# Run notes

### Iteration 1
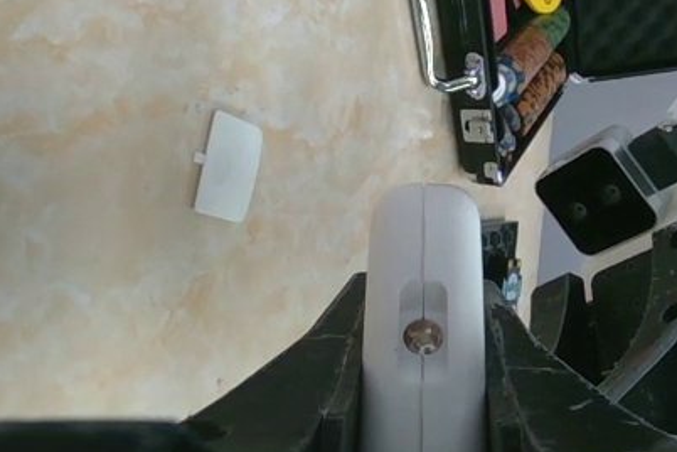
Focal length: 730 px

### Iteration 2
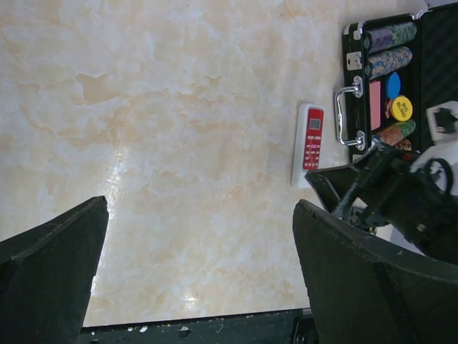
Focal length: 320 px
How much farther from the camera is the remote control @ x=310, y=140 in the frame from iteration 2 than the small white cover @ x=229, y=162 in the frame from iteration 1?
0.15 m.
